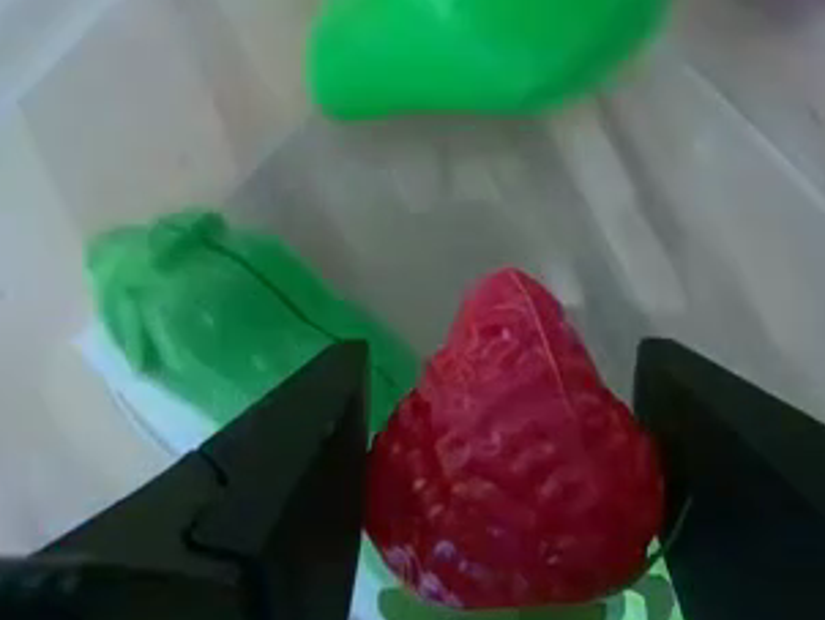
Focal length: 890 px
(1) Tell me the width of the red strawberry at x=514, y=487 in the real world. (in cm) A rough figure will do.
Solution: The width across the red strawberry at x=514, y=487 works out to 3 cm.
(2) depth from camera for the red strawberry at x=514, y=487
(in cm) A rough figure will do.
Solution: The estimated depth of the red strawberry at x=514, y=487 from the camera is 8 cm.
